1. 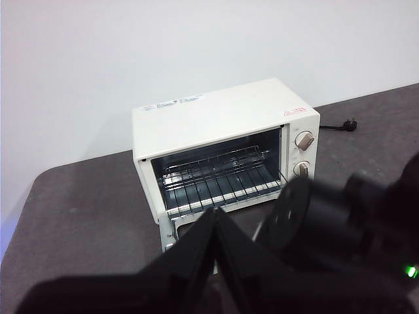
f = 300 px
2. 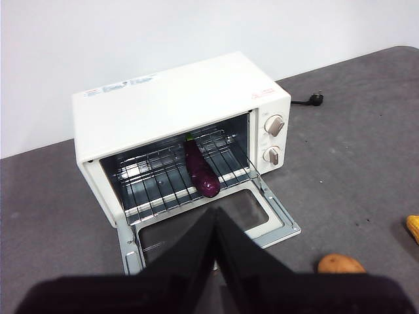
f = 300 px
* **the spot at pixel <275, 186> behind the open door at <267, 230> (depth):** 128 millimetres
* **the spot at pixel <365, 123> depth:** 754 millimetres
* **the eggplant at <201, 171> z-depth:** 517 millimetres
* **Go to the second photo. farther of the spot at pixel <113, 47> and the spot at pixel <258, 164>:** the spot at pixel <113, 47>
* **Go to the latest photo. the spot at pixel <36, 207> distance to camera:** 645 millimetres
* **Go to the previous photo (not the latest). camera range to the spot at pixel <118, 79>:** 808 millimetres
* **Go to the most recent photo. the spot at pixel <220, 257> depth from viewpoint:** 106 millimetres
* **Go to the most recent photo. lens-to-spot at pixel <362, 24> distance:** 931 millimetres
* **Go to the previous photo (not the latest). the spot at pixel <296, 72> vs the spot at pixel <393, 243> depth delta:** 732 millimetres
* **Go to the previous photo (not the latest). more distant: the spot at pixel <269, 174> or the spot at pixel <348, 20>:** the spot at pixel <348, 20>
